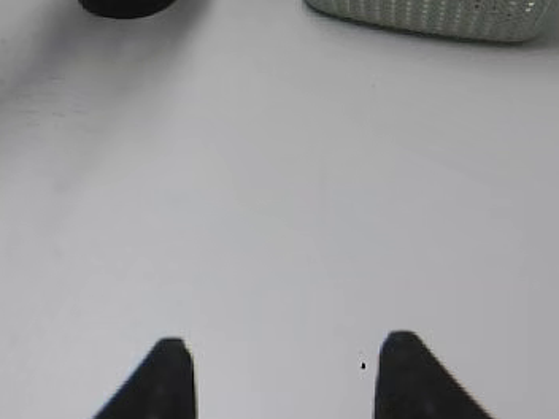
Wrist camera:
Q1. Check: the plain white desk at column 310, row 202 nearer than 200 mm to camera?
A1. No

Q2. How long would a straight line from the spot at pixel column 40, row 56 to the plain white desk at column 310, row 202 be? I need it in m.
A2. Around 0.210 m

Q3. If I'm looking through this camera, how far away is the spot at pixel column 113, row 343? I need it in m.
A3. Around 0.376 m

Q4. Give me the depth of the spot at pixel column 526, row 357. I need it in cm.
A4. Around 36.5 cm

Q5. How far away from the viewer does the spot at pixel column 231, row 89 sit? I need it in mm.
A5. Around 486 mm

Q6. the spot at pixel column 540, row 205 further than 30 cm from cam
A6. Yes

